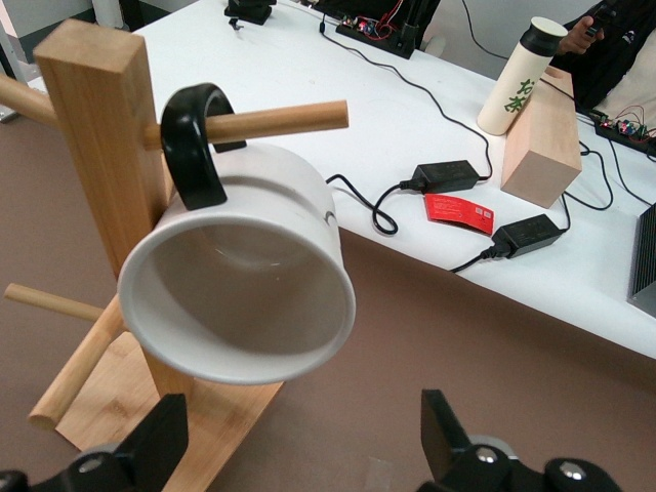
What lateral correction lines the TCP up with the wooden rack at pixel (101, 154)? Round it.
Left 3 inches.

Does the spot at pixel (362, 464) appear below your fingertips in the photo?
Yes.

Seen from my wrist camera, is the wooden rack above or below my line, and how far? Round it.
Up 4 inches.

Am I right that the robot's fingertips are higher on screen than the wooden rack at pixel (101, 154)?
No.

